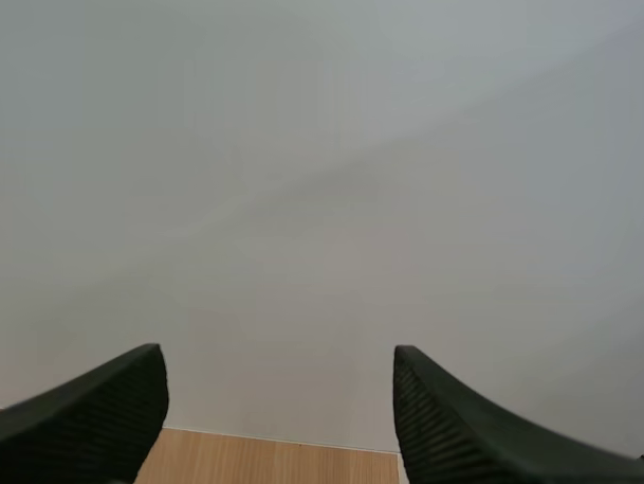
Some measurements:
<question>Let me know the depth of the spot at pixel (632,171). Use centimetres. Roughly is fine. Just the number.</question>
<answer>24</answer>
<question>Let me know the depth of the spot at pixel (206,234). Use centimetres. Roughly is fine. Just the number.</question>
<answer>28</answer>
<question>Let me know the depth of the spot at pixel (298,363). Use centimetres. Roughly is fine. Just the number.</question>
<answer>36</answer>
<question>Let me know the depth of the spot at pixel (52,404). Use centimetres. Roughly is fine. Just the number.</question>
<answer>8</answer>
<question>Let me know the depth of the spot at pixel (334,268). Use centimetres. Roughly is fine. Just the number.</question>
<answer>29</answer>
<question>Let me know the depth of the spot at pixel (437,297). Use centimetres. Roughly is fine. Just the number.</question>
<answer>31</answer>
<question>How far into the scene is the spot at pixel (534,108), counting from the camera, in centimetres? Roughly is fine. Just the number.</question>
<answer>22</answer>
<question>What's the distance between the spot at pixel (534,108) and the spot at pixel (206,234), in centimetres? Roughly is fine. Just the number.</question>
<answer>21</answer>
